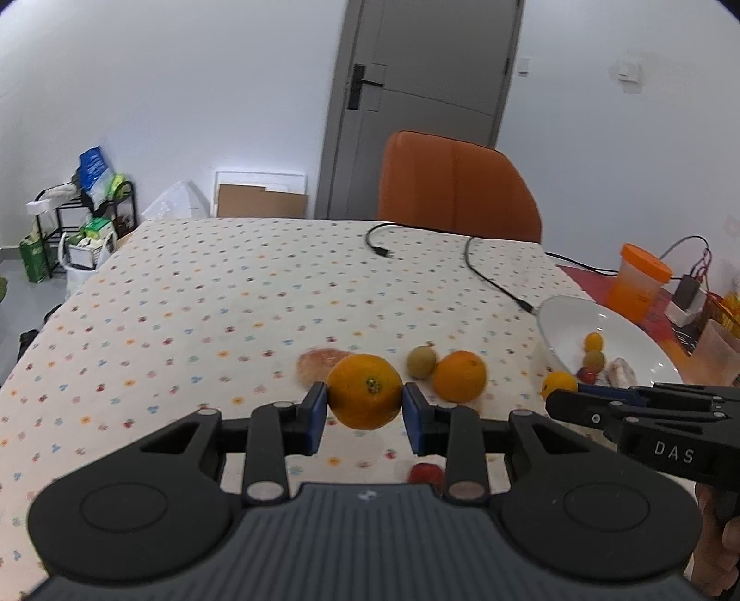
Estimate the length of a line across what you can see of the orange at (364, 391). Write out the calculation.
Real span ~ 3.3 cm
Endpoints: (364, 354), (364, 429)
Apparent span = 429 - 354 = 75 px
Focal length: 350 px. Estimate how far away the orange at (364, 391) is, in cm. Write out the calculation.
Depth = focal length * real span / apparent span = 350 * 3.3 / 75 = 15.4 cm
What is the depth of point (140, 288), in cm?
30.9
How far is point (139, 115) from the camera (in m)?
1.250
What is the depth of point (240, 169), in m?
1.538
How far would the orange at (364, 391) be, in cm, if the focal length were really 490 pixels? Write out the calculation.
Depth = focal length * real span / apparent span = 490 * 3.3 / 75 = 21.6 cm
